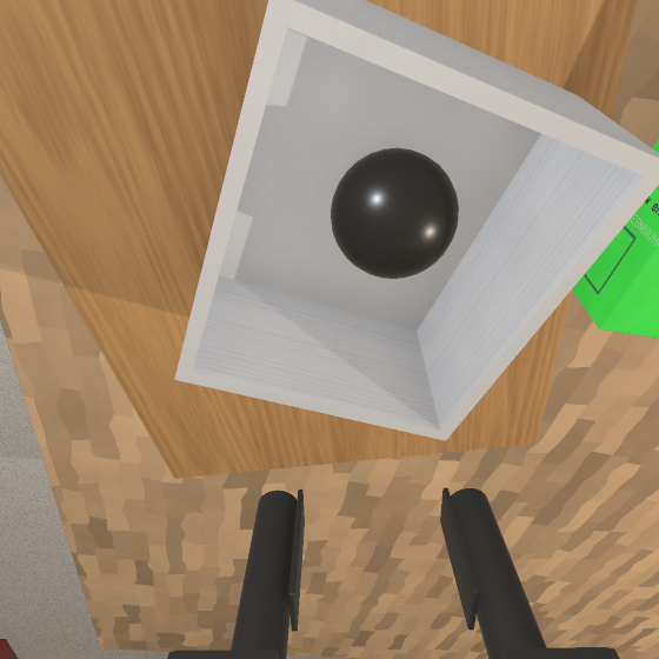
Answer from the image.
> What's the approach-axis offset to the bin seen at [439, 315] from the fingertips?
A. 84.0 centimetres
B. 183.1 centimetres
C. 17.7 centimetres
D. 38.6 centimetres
C
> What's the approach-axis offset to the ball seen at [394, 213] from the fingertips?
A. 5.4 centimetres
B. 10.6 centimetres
B
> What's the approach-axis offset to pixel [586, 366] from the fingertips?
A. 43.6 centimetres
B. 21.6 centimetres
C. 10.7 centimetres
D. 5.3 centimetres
B
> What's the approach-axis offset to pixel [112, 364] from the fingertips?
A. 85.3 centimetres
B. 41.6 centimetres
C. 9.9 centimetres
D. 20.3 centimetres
D
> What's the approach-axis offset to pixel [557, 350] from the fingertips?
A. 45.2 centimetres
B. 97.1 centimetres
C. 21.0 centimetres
C
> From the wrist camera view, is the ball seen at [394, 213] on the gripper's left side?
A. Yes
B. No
B
